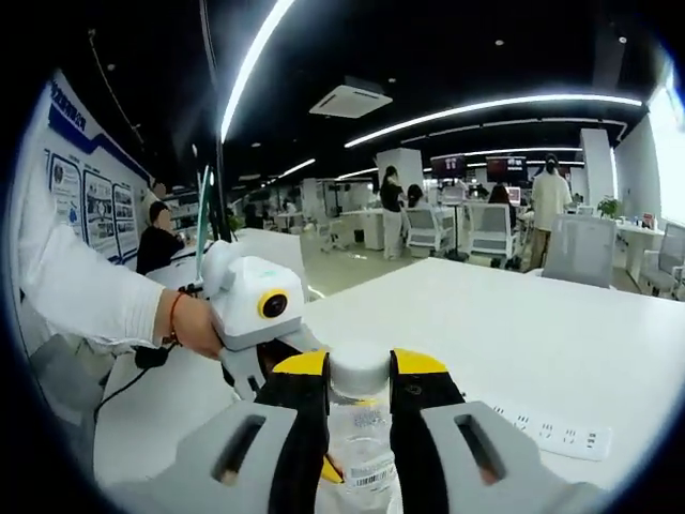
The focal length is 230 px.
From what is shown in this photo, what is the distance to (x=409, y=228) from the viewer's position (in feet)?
9.554

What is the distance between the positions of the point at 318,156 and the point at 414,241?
11.474ft

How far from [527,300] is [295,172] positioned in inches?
209.49

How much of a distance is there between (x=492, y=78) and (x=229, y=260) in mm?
3661

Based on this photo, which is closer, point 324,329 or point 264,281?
point 264,281

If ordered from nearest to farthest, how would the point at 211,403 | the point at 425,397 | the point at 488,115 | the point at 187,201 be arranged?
the point at 425,397 < the point at 211,403 < the point at 488,115 < the point at 187,201

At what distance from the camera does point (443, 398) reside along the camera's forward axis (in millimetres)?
60

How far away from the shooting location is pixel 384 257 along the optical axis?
3.811 meters

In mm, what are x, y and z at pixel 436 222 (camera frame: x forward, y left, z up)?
(2607, -980, 329)

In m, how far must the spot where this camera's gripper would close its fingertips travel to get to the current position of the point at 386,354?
0.023

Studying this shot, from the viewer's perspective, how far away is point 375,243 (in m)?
4.268

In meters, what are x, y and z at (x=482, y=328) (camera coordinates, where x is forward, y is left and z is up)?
(0.400, -0.266, -0.165)

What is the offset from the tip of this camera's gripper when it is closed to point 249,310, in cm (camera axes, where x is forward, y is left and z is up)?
(1.6, 8.5, 1.3)

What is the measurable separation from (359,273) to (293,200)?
2.856 metres

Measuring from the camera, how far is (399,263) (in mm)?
3379

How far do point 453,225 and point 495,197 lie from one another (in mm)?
1241

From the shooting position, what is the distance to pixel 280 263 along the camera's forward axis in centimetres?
192.8

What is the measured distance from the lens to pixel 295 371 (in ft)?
0.265

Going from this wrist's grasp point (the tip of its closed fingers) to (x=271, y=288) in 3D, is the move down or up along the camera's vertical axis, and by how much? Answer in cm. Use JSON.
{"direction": "up", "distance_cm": 2.8}

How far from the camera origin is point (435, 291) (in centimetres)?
61.3

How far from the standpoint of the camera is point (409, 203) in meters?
2.757

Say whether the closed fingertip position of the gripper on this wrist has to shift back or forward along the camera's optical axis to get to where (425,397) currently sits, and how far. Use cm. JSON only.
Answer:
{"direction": "back", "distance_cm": 6.4}

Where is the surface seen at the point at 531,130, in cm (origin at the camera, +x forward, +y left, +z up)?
(332.7, -390.2, 263.9)

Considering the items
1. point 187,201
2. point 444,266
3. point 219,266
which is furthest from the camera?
point 187,201

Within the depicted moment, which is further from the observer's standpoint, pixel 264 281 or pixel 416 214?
pixel 416 214

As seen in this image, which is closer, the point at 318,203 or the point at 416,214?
the point at 416,214

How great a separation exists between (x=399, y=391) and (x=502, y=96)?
4089 mm
